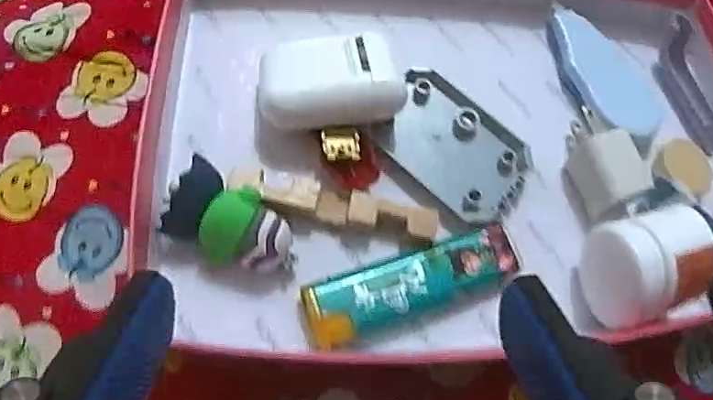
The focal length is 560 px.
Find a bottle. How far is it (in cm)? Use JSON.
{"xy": [644, 260], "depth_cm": 16.9}
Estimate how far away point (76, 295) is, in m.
0.182
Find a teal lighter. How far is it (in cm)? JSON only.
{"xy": [411, 287], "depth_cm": 18.6}
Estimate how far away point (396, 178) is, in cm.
21.9
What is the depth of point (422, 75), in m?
0.237
